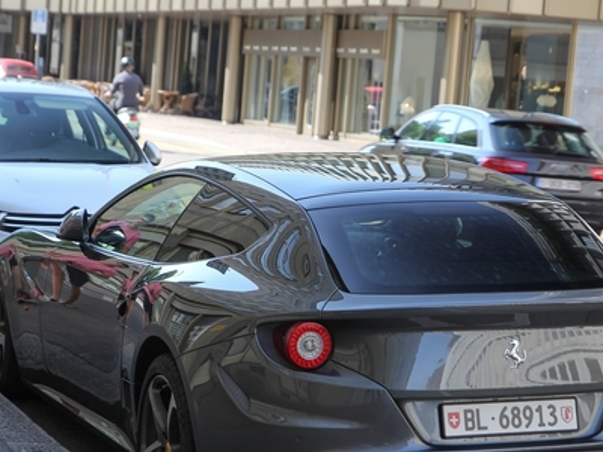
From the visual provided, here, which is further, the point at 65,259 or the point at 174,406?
the point at 65,259

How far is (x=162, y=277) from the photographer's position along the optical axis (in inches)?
214

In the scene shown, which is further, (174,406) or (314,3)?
(314,3)

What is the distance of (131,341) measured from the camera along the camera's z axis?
5.51 meters

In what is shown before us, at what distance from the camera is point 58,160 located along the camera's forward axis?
10.5 meters

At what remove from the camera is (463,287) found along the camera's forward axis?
16.1ft

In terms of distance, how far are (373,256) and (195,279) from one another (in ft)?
2.24

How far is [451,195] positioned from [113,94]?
23.1 meters

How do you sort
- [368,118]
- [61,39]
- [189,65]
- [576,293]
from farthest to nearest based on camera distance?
1. [61,39]
2. [189,65]
3. [368,118]
4. [576,293]

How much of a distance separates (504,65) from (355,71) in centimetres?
576

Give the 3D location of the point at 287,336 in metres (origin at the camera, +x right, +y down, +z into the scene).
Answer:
(-0.05, 0.35, 4.64)

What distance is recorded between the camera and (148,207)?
20.5 ft

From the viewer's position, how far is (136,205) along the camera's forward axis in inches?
253

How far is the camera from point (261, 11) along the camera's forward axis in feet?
150

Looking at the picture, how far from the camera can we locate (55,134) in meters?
10.8

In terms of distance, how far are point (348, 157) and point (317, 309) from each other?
5.54 ft

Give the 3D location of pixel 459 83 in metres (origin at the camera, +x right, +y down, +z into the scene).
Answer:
(3.98, -3.60, 36.86)

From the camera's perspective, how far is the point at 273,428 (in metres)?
4.64

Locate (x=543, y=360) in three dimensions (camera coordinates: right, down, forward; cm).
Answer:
(79, 44, 476)

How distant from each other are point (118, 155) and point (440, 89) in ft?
88.3

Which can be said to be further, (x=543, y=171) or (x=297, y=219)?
(x=543, y=171)

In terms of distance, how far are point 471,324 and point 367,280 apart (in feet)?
1.24

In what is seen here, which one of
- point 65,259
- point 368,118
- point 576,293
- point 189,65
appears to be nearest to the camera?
point 576,293
